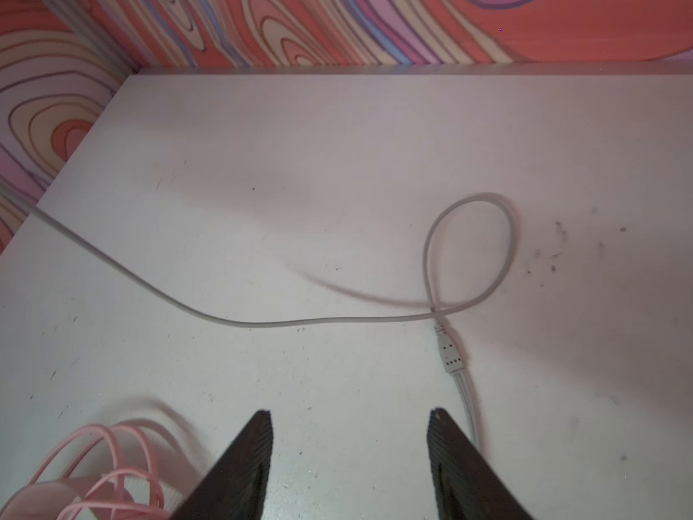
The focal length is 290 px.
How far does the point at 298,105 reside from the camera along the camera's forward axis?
39.1 cm

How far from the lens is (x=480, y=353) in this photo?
214 mm

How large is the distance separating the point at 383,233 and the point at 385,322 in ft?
0.261

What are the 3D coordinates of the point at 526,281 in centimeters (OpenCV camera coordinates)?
(13.7, 1.5, 22.1)

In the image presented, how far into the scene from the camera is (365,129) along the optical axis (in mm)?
335

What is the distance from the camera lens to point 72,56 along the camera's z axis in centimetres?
58.8

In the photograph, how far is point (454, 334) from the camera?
0.739 feet

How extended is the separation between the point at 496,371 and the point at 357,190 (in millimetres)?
198

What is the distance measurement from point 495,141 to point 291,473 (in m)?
0.321

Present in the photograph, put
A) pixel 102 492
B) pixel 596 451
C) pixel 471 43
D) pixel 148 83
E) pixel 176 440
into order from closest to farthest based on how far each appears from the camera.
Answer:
1. pixel 596 451
2. pixel 102 492
3. pixel 176 440
4. pixel 471 43
5. pixel 148 83

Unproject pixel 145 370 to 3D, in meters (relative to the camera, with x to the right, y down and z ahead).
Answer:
(-0.216, 0.111, 0.317)

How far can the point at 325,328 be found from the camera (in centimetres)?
26.3

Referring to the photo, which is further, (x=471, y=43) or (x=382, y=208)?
(x=471, y=43)

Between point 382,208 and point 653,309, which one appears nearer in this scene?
point 653,309

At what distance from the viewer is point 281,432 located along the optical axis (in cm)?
24.4

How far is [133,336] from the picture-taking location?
1.119 ft

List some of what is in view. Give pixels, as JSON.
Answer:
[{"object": "cable splitter", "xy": [448, 351]}]

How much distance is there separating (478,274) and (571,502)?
14.0 cm
